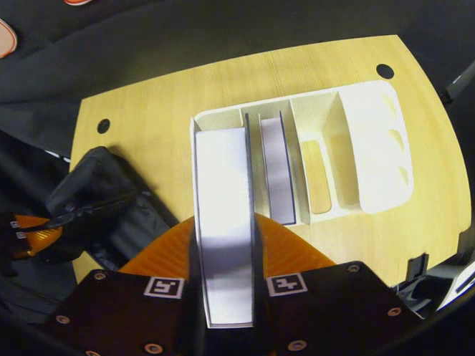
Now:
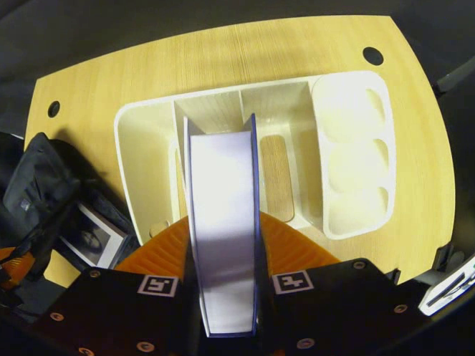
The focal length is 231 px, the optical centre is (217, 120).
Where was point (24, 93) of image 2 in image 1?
[67, 112]
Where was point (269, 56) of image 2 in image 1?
[300, 77]
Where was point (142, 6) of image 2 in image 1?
[196, 34]
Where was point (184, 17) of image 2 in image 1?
[228, 45]
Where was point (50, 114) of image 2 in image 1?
[99, 131]
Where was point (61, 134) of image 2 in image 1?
[113, 149]
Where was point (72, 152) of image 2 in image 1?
[126, 165]
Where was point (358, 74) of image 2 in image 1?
[373, 83]
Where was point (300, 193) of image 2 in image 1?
[335, 187]
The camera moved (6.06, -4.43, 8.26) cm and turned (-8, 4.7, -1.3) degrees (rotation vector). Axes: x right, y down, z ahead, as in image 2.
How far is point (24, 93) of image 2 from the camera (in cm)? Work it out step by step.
In image 1: (67, 112)
Lens distortion: too large to triangulate
Estimated depth ≈ 63.6 cm
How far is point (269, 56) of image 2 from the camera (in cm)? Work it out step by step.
In image 1: (300, 77)
Lens distortion: too large to triangulate
Estimated depth ≈ 47.1 cm
